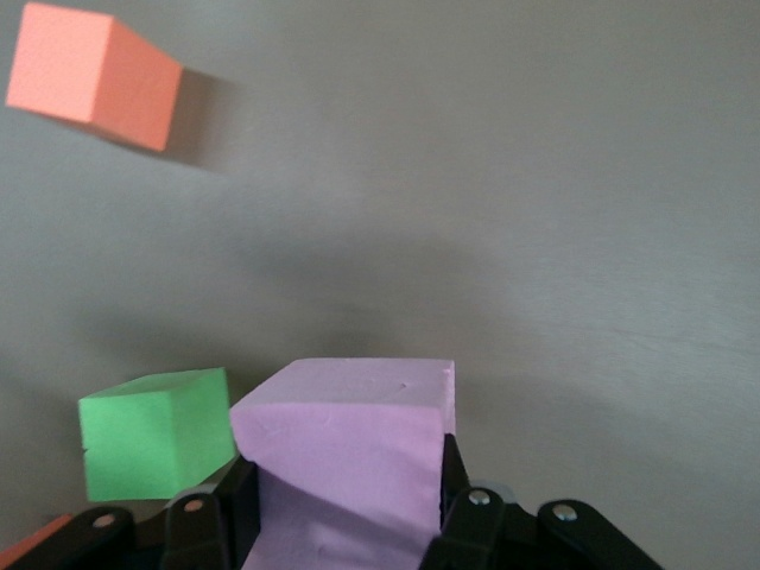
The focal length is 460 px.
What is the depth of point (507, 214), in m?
0.27
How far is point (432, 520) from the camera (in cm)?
12.9
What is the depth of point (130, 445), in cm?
25.4
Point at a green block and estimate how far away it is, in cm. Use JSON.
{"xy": [157, 432], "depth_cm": 25.0}
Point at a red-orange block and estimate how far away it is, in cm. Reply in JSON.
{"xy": [86, 71], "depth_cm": 25.5}
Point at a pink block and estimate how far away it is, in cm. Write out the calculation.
Location: (344, 434)
Edges: (258, 464), (441, 464)
Size in pixels = 441 - 258 = 183 px
True size ≈ 5.4 cm
Depth = focal length * true size / size in pixels = 460 * 5.4 / 183 = 13.6 cm
